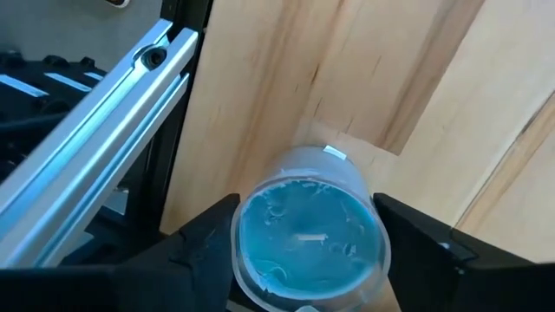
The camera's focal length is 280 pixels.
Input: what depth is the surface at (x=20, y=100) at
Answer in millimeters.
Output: About 198 mm
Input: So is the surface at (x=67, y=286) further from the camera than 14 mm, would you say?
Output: Yes
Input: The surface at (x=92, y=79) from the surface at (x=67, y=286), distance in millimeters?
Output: About 313 mm
